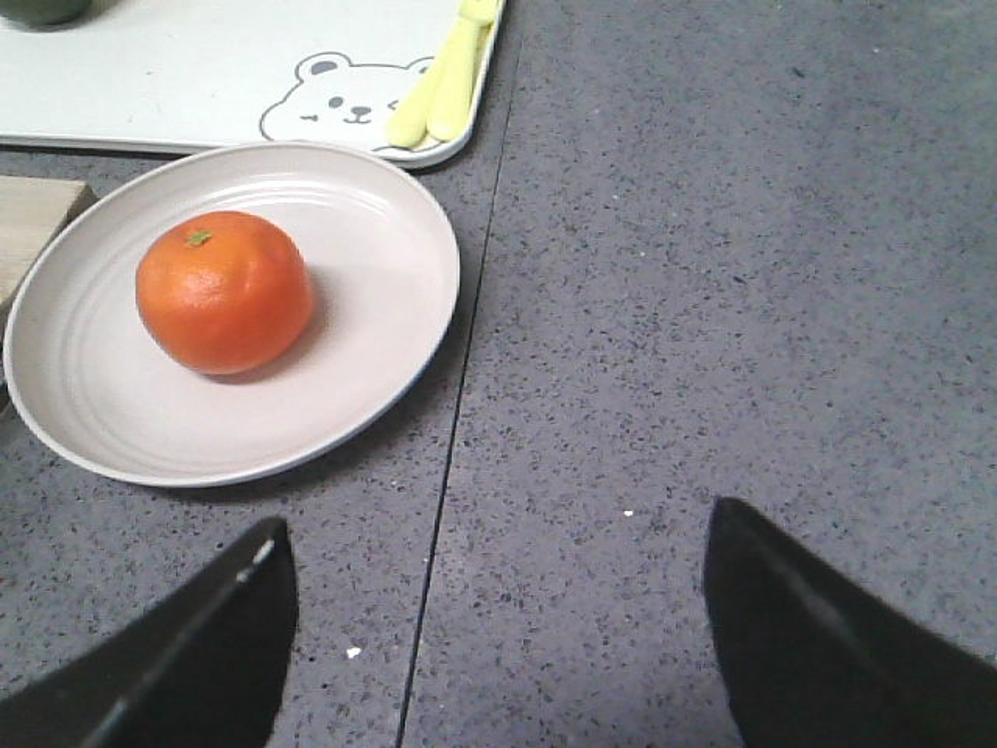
how far apart the plate at (98, 393) and the wooden cutting board at (36, 206)
Report lengths in m. Leave out the unit.

0.134

0.05 metres wide hole, the orange pass or not
Write 1 for yes and 0 for no.

0

Could you check which is nearer to the camera, the wooden cutting board at (36, 206) or the orange?

orange

Camera distance of the plate at (98, 393), in m? Leave out the unit.

0.340

